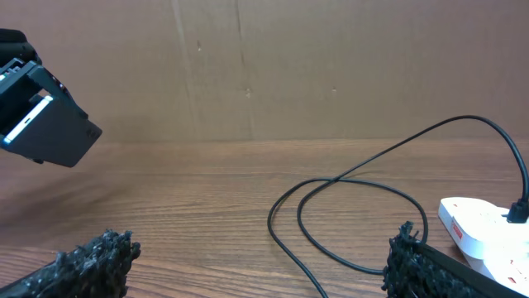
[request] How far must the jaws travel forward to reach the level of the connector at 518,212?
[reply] About 13.7 centimetres.
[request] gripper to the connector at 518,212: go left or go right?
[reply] Right.
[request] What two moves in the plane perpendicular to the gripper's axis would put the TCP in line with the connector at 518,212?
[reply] Right 24.6 centimetres, then down 9.1 centimetres.
